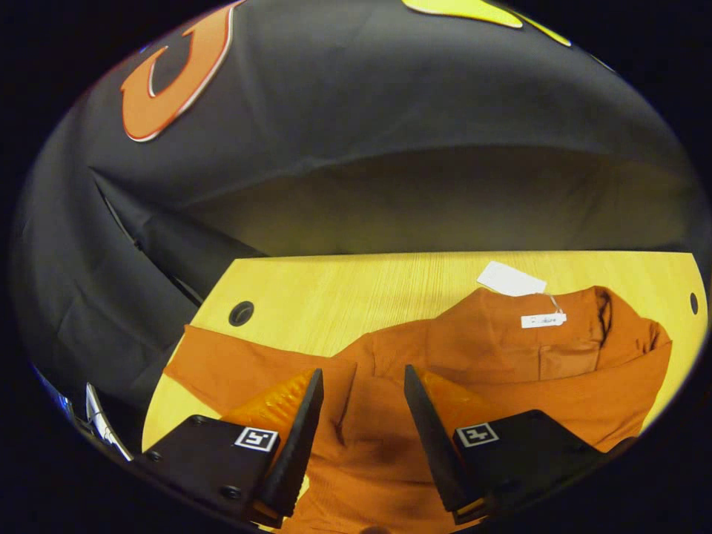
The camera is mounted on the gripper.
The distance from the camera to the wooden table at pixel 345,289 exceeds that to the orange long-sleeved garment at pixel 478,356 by 13.5 centimeters.
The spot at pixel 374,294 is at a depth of 31.2 centimeters.
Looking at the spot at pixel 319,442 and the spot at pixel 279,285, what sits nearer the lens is the spot at pixel 319,442.
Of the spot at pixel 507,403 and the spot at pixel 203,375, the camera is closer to the spot at pixel 507,403.
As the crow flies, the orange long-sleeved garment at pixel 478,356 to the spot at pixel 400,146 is 24.4 centimeters.
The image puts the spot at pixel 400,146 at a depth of 19.7 centimeters.
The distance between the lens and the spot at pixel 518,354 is 18.5 centimeters.
